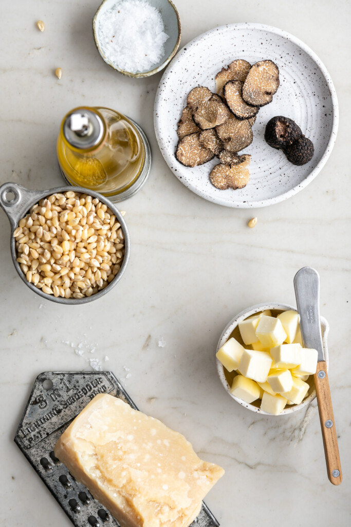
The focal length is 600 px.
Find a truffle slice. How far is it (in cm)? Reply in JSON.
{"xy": [261, 83], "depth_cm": 53.4}
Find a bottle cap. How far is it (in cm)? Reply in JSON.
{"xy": [83, 128], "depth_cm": 43.4}
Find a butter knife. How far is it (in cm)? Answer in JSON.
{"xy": [320, 376], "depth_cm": 50.6}
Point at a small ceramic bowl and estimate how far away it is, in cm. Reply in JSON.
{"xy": [237, 335], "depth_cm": 53.6}
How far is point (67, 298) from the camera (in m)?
0.50
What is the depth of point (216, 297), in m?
0.56
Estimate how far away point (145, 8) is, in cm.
53.4
